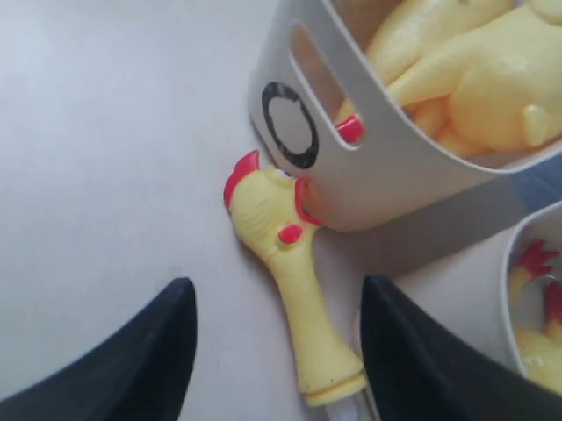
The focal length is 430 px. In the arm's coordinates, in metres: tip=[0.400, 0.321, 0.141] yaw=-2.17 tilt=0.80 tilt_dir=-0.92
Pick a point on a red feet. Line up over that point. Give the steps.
Red feet: pixel (536, 259)
Spot straight below the gripper: (188, 339)
Gap right in the picture: about 0.282 m
Gap up in the picture: about 0.074 m
Picture right, in the arm's axes = (cos(yaw), sin(yaw)) = (cos(-2.17), sin(-2.17)) = (-0.564, -0.826)
Picture up, in the arm's axes = (-sin(yaw), cos(yaw)) = (0.826, -0.564)
Move = gap right * picture right + gap up * picture up = 0.282 * (-0.564, -0.826) + 0.074 * (0.826, -0.564) = (-0.098, -0.275) m
Target = tip + move = (0.400, 0.321) + (-0.098, -0.275) = (0.302, 0.046) m
Distance to move = sqrt((-0.098)^2 + (-0.275)^2) = 0.292 m
Lined up before the move (within 0.02 m)? 0.292 >= 0.02, so no
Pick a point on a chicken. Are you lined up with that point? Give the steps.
Chicken: pixel (262, 199)
Spot straight below the gripper: (188, 339)
Gap right in the picture: about 0.034 m
Gap up in the picture: about 0.084 m
Picture right, in the arm's axes = (cos(yaw), sin(yaw)) = (cos(-2.17), sin(-2.17)) = (-0.564, -0.826)
Picture up, in the arm's axes = (-sin(yaw), cos(yaw)) = (0.826, -0.564)
Move = gap right * picture right + gap up * picture up = 0.034 * (-0.564, -0.826) + 0.084 * (0.826, -0.564) = (0.050, -0.075) m
Target = tip + move = (0.400, 0.321) + (0.050, -0.075) = (0.450, 0.246) m
Distance to move = sqrt(0.050^2 + (-0.075)^2) = 0.090 m
Lined up (within 0.02 m)? 0.090 >= 0.02, so no
